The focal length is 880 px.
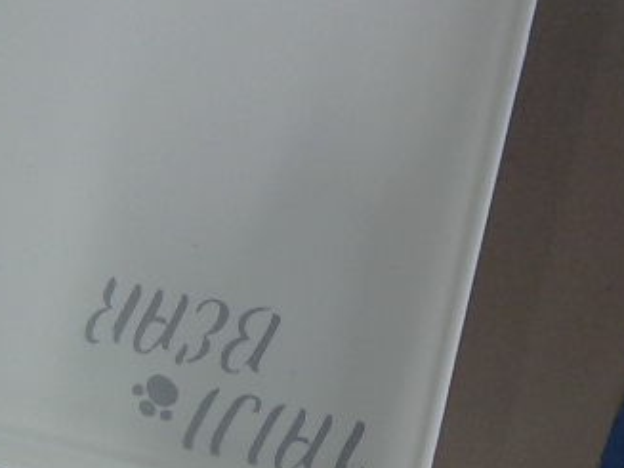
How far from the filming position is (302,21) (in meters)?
0.289

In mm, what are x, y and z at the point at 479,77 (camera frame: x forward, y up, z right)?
(280, 48, 52)

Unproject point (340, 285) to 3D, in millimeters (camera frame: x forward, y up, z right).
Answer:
(288, -17, 9)

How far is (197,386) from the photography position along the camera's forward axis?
0.969 ft

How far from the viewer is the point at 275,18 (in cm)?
29.1

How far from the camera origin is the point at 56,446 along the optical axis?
301 millimetres

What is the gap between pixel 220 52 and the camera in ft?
0.963

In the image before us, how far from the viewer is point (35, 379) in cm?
30.4

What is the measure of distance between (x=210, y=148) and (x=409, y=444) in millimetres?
117

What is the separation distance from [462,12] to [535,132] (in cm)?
4.3

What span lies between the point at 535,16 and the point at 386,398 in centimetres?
12.8

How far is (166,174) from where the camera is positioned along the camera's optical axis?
0.973ft

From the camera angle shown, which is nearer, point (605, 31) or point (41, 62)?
point (605, 31)

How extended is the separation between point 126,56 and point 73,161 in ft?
0.129

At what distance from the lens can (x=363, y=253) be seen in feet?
0.940

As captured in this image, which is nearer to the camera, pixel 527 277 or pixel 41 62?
pixel 527 277

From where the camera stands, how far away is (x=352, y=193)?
287mm

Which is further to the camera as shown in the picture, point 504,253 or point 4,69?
point 4,69

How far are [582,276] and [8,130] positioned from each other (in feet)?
0.644

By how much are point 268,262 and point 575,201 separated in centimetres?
10.0

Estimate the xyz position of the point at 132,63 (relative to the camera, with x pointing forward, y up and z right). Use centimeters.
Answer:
(29.8, 5.6, -5.9)
